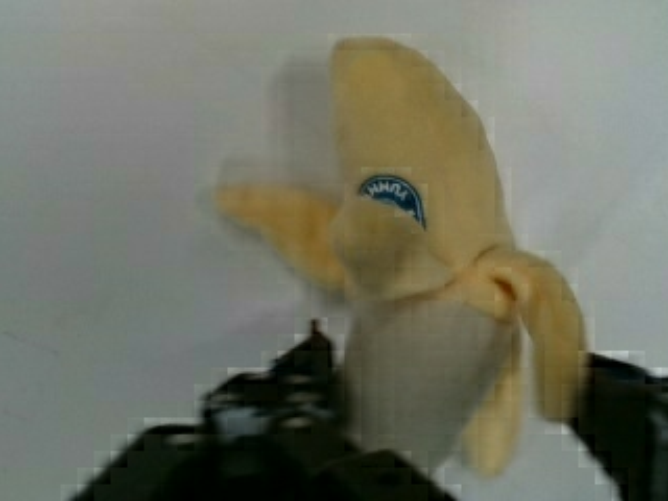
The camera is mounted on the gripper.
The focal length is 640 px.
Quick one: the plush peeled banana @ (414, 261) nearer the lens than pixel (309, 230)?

yep

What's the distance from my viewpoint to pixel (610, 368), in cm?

approximately 14.3 centimeters

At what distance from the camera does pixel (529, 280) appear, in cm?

approximately 15.6 centimeters

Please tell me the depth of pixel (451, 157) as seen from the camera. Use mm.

approximately 165 millimeters

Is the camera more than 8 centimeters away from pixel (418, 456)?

yep

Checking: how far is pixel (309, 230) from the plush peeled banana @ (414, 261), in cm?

approximately 3.8 centimeters

